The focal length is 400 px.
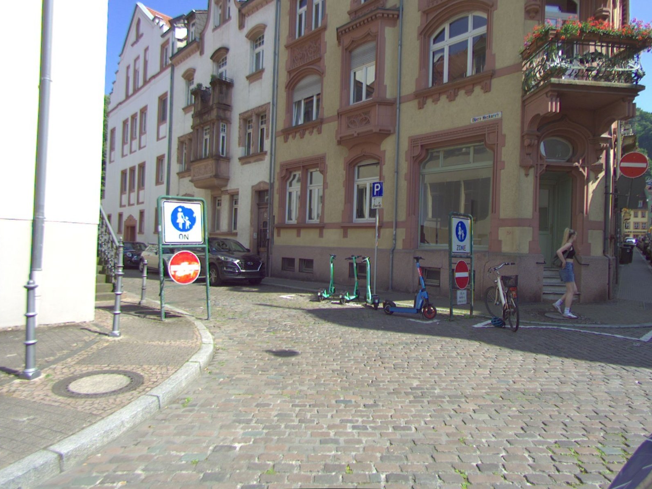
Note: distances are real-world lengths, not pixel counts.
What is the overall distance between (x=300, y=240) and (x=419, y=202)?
5289mm

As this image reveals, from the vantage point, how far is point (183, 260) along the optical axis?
7413 millimetres

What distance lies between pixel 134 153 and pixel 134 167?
0.98 metres

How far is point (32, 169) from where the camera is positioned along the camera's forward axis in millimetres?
5999

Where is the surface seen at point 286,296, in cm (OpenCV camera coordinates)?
(-109, 138, 1118)

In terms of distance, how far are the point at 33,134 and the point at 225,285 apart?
28.4 feet

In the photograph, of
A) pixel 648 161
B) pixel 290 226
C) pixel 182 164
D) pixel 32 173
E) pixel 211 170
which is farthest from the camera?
pixel 182 164

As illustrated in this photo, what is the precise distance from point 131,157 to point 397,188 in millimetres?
24749

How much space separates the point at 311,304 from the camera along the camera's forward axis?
9998 millimetres

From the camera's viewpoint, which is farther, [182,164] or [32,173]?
[182,164]

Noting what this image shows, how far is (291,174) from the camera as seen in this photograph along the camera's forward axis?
16.5 meters

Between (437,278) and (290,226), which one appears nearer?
(437,278)

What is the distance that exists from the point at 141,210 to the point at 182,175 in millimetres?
6862

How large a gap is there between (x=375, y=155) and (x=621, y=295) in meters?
7.87

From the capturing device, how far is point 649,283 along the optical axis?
13156 mm

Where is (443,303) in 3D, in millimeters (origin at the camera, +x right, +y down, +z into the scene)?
(2920, 1416, 10013)

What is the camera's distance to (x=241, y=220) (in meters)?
18.6

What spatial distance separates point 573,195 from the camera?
33.3 feet

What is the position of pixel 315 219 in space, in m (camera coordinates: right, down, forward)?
(-0.40, -0.91, 15.33)

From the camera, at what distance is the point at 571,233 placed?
330 inches

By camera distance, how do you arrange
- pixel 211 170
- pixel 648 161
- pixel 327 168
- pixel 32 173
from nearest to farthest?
pixel 32 173 < pixel 648 161 < pixel 327 168 < pixel 211 170

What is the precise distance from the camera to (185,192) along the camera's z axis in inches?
903

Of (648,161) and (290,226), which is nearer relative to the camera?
(648,161)
